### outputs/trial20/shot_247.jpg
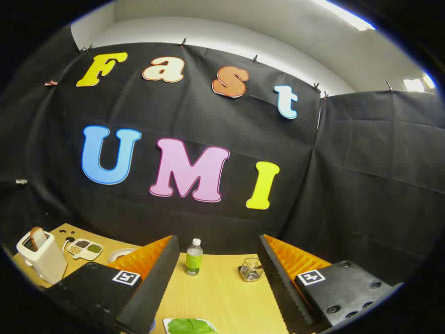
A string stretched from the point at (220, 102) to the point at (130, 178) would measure 609 millimeters.
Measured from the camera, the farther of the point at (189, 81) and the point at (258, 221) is the point at (258, 221).
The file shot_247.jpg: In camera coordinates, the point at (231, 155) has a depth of 784 millimeters.
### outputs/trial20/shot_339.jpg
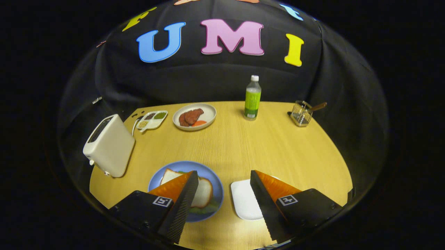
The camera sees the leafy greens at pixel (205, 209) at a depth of 178 millimeters.
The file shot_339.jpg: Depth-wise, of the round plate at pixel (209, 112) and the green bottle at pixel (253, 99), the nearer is the green bottle.
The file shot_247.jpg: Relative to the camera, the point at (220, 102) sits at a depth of 770 millimeters.
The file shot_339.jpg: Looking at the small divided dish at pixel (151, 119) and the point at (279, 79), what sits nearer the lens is the small divided dish at pixel (151, 119).
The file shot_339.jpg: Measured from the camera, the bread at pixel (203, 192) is 208 millimeters away.
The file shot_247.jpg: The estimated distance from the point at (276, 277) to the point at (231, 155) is 721 millimeters.
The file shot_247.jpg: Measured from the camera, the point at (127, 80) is 634 millimeters away.
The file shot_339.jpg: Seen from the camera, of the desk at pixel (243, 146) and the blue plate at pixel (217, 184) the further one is the desk.
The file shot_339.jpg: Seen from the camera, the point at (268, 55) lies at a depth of 474 millimeters.
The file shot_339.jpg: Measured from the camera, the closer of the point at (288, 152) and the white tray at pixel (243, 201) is the white tray at pixel (243, 201).
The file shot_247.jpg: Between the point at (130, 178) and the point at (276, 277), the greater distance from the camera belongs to the point at (130, 178).
